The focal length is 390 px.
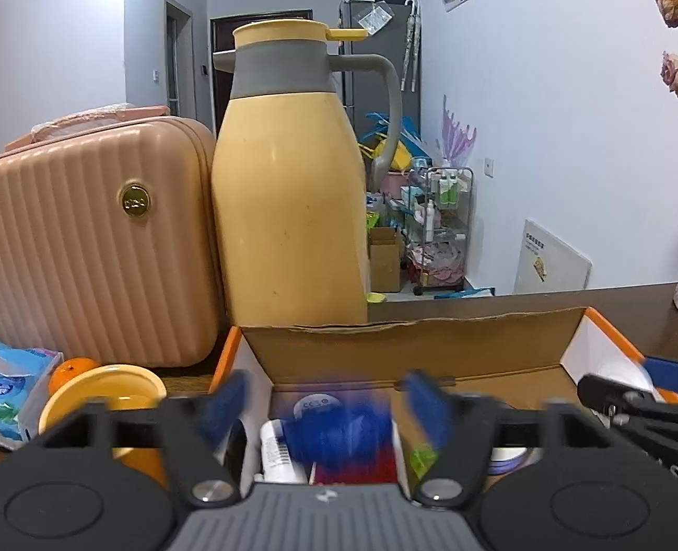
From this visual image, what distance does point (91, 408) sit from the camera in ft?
0.27

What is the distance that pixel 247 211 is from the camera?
0.972 ft

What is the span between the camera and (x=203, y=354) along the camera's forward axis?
1.132ft

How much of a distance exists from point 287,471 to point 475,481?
191 millimetres

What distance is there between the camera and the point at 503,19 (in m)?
1.26

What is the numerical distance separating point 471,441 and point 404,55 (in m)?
2.92

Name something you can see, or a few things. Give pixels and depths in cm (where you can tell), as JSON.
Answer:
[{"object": "yellow thermos jug", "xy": [289, 204], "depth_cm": 29.5}, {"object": "pink ribbed case", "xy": [80, 241], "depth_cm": 27.8}, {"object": "yellow bowl", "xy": [106, 392]}, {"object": "white tube", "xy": [278, 455]}, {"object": "open cardboard box", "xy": [409, 345], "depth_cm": 32.3}]

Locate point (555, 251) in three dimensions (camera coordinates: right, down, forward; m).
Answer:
(0.717, -0.080, 1.152)

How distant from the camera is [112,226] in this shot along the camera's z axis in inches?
10.93

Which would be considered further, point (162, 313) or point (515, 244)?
point (515, 244)

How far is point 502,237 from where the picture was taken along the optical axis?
1.58 m

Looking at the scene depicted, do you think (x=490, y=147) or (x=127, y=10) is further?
(x=127, y=10)

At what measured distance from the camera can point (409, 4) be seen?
2.31m

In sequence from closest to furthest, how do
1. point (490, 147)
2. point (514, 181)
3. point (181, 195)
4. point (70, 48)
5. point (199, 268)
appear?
point (181, 195)
point (199, 268)
point (514, 181)
point (490, 147)
point (70, 48)

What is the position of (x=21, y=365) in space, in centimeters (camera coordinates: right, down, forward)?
(-27.9, 7.8, 25.3)

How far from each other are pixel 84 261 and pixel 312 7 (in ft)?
14.41

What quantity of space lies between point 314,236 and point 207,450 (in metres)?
0.25

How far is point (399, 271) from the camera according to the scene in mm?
2063
